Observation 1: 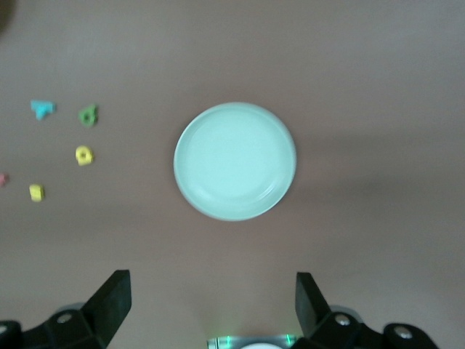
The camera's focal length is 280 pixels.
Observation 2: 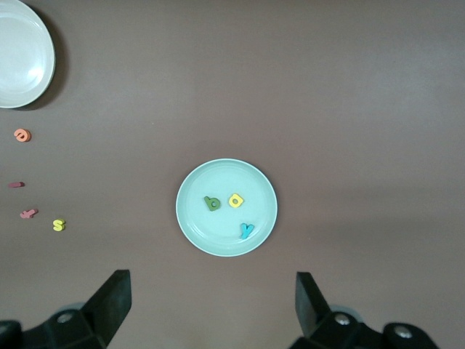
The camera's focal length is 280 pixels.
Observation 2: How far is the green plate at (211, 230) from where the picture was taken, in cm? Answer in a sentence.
The camera sees the green plate at (211, 230) at a depth of 57.9 cm.
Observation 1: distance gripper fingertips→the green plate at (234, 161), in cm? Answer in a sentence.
The green plate at (234, 161) lies roughly 32.8 cm from the fingertips.
